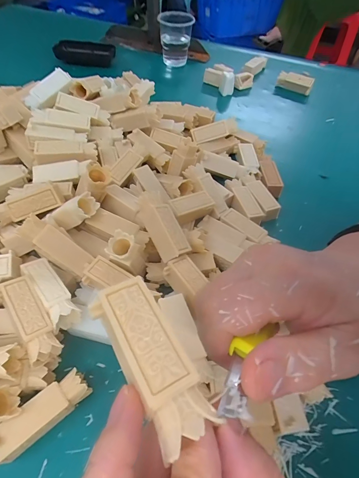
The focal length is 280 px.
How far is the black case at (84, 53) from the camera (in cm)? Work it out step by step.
Edge pixels: (52, 50), (115, 55)
Real span ≈ 12.2 cm
Apparent span = sqrt((115 - 52)^2 + (55 - 50)^2) = 63 px
Distance = focal length * real span / apparent span = 280 * 12.2 / 63 = 54.2 cm
